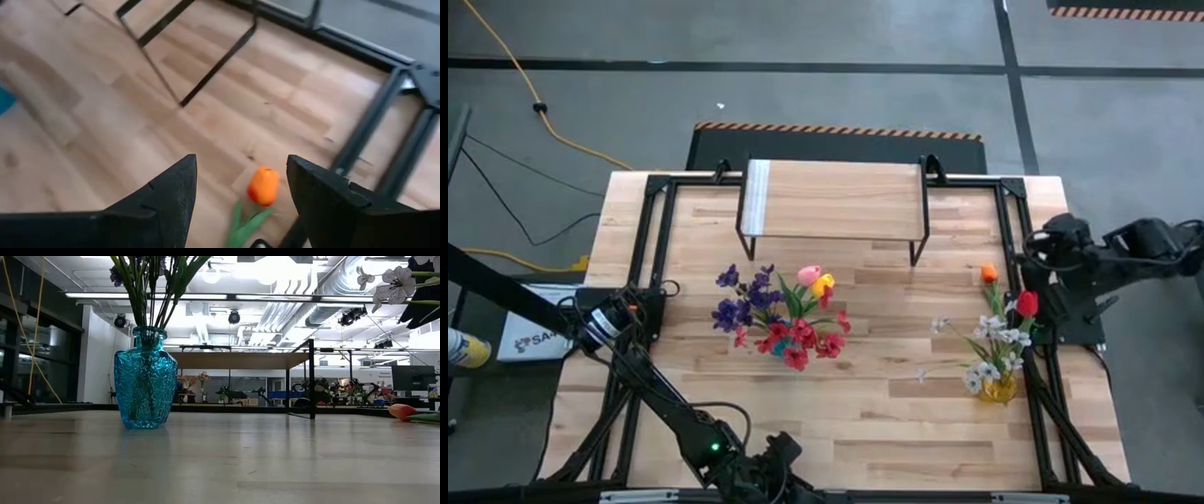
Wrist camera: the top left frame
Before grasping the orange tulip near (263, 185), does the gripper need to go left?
No

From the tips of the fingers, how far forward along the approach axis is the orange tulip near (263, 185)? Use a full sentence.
The orange tulip near (263, 185) lies ahead of the gripper tips, along the gripper axis, by 4.9 in.

